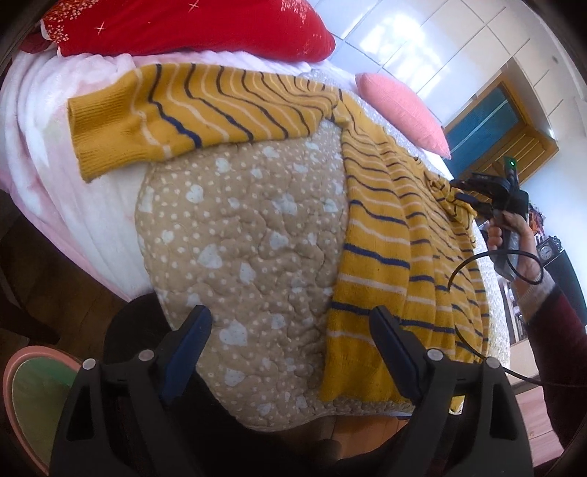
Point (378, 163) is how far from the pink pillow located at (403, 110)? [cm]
Just about 53.6 centimetres.
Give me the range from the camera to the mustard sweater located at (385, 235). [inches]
That's 6.8 inches.
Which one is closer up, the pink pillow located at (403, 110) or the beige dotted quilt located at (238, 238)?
The beige dotted quilt sits closer.
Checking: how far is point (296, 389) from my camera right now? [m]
0.154 metres from the camera.
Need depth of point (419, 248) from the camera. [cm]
Roughly 18.6 centimetres from the viewpoint.
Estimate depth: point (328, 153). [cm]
22.5 centimetres.
